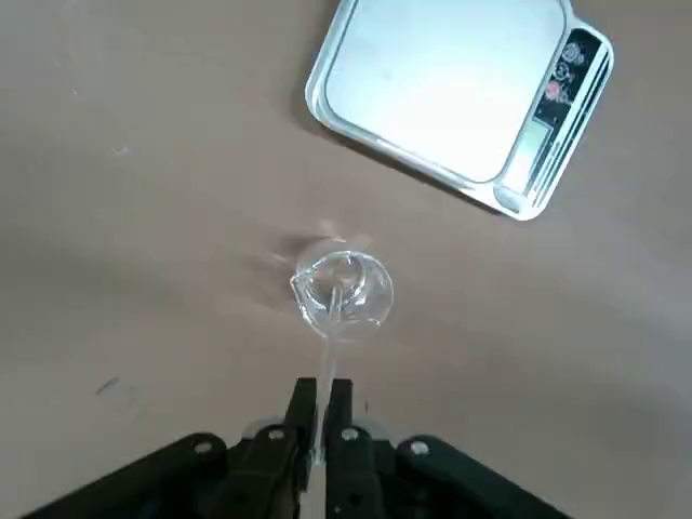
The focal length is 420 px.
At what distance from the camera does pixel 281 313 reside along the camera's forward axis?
1.074ft

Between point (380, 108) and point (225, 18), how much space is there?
12.1 cm

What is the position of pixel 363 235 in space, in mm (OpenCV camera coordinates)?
(12, -24, 326)

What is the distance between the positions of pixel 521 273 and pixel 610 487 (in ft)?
0.86

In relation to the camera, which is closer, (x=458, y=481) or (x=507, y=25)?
(x=458, y=481)

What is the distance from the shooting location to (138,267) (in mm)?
301

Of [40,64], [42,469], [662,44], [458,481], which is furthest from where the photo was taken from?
[662,44]

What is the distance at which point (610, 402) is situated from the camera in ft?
1.33

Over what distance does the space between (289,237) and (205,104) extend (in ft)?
0.36

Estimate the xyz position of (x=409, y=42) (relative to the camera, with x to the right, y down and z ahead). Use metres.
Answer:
(0.040, -0.144, 0.268)

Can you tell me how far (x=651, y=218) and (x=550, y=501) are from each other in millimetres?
291

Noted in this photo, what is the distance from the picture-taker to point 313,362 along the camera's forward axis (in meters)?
0.34

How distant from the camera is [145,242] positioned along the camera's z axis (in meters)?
0.30

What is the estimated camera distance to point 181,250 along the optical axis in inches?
11.96

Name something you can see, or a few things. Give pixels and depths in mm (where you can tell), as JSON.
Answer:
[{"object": "square silver weighing plate", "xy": [442, 81], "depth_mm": 277}, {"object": "thin clear stirring rod", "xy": [333, 323]}, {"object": "tiny clear glass beaker", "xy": [342, 290]}, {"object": "balance", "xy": [460, 98], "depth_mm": 282}]

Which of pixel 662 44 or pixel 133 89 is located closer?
pixel 133 89

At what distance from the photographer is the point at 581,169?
0.35m

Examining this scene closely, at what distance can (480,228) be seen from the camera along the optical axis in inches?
13.51
